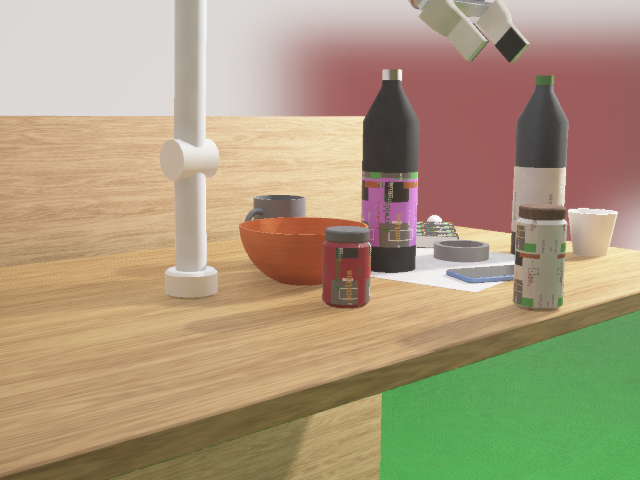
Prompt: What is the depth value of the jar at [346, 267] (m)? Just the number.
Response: 1.06

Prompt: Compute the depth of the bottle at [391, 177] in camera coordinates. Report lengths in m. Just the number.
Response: 1.29

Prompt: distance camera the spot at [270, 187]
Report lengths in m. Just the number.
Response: 1.77

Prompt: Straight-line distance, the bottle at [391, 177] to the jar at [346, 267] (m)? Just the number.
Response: 0.27

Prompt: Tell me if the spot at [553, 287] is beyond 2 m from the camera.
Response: No

